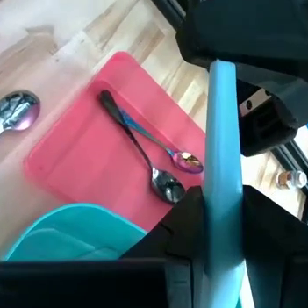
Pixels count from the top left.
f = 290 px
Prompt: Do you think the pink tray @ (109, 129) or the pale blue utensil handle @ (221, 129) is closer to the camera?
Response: pale blue utensil handle

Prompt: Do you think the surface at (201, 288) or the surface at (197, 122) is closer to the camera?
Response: surface at (201, 288)

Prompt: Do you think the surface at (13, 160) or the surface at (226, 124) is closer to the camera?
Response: surface at (226, 124)

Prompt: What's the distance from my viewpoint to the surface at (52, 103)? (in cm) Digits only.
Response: 37.0

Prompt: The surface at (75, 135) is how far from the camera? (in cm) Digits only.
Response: 37.9

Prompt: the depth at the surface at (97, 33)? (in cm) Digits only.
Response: 42.1

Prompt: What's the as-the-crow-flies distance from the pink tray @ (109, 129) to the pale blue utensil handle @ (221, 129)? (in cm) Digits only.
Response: 32.7

